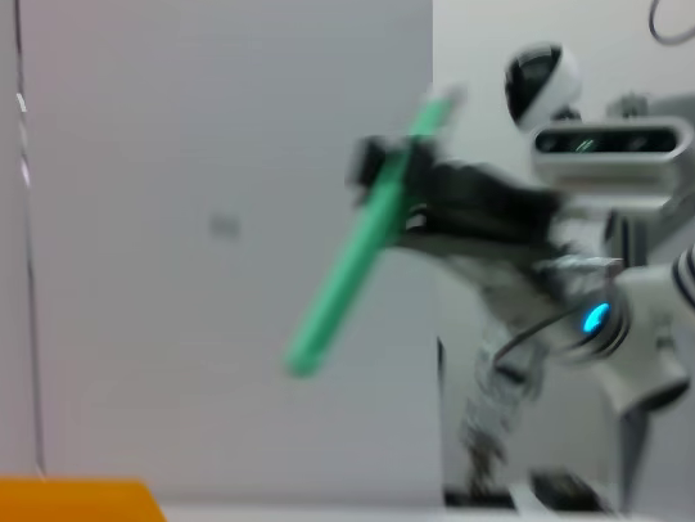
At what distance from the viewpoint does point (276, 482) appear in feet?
2.477

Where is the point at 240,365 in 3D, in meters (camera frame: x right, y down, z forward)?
(-0.102, 0.101, 0.751)

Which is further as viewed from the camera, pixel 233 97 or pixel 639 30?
pixel 639 30

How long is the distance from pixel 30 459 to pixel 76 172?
281 mm

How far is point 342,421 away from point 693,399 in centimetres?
136.6

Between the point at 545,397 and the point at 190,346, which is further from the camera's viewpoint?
the point at 545,397

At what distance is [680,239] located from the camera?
1.831 meters

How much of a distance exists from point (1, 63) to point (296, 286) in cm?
33.8

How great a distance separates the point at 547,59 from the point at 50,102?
4.784 ft

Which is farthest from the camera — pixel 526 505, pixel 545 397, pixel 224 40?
pixel 545 397

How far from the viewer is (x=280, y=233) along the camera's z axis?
29.10 inches

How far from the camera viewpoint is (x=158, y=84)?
733 mm

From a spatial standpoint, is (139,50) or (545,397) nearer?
(139,50)

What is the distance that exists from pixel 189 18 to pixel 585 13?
1.920 metres

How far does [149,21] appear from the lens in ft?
2.391

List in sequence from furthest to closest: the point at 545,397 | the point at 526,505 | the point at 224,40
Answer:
the point at 545,397, the point at 526,505, the point at 224,40

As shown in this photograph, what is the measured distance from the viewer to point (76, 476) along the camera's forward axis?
0.769m

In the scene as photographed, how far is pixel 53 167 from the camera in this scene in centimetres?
74.7

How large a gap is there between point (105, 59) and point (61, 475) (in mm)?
404

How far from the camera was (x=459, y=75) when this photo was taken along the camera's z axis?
2416 millimetres

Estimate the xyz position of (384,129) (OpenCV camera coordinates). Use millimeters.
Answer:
(34, -122, 726)

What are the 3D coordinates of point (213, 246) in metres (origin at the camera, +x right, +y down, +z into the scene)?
(-0.127, -0.014, 0.744)

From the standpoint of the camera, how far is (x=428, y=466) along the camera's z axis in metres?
0.745
